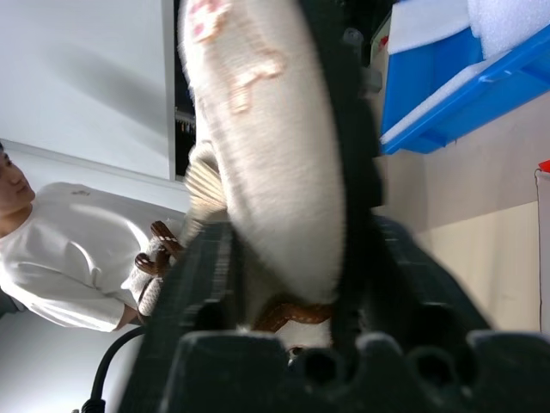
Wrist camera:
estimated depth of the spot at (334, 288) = 3 inches
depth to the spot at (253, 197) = 3 inches
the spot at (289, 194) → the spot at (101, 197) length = 39 inches
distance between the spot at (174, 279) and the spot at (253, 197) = 1 inch
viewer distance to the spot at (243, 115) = 3 inches
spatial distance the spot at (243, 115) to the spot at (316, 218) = 1 inch
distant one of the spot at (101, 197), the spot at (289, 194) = the spot at (101, 197)
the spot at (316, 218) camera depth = 3 inches
